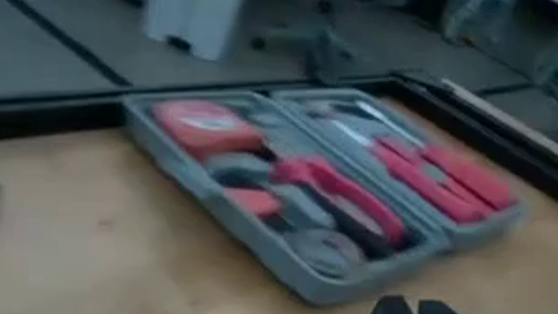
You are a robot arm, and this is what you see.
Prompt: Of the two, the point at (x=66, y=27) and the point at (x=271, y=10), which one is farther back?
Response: The point at (x=271, y=10)

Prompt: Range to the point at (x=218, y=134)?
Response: Roughly 1.3 feet

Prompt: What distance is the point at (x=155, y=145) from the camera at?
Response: Roughly 1.3 feet

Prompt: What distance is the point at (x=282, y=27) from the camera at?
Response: Roughly 11.1 feet

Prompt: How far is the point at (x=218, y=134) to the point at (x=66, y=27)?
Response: Roughly 7.8 feet

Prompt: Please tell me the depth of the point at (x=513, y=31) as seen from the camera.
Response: Roughly 15.1 feet

